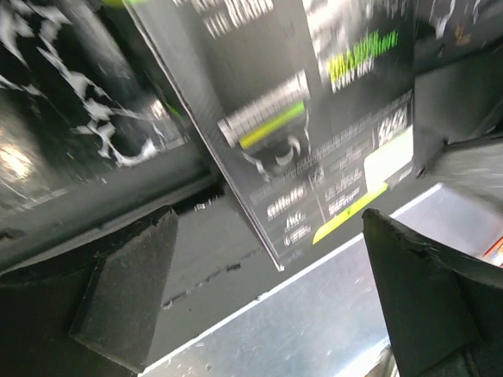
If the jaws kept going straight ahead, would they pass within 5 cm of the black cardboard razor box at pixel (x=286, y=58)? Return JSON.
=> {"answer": false}
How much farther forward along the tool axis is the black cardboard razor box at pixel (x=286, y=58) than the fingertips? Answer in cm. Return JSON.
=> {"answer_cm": 2.0}
